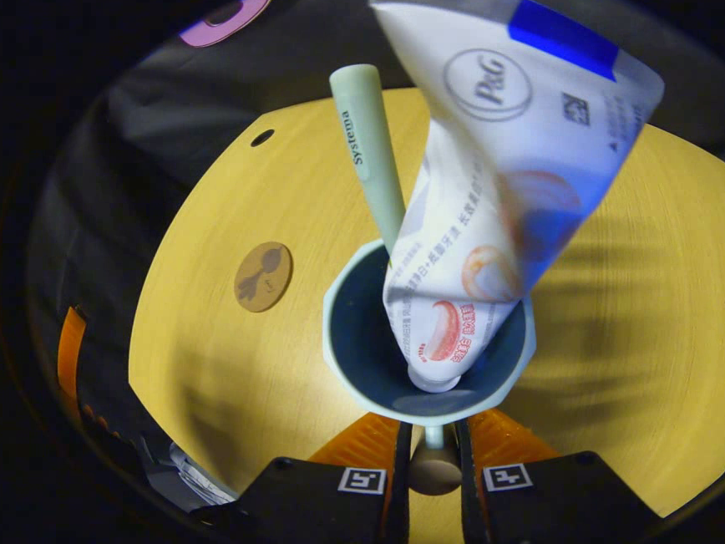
Prompt: How do the point at (589, 405) and the coaster at (264, 277) compare, which is closer to the camera? Tell me briefly.
Response: Closer: the point at (589, 405)

Prompt: How do the point at (592, 444) and the point at (258, 117) compare, which is closer to the camera? Tell me briefly.
Response: Closer: the point at (592, 444)

Prompt: How do the point at (240, 401) and the point at (317, 129) compare, which is closer to the camera? Tell me briefly.
Response: Closer: the point at (240, 401)

Prompt: How do the point at (375, 233) and the point at (601, 444) compare, which is closer to the camera? Tell me briefly.
Response: Closer: the point at (601, 444)

Prompt: Find the distance between the point at (317, 129) and the coaster at (264, 277). Tell me briefly.
Response: Looks like 30.0cm.

Prompt: From the point at (375, 233), how far is the point at (258, 117)? Tell me briefly.
Response: Close to 56.4cm.

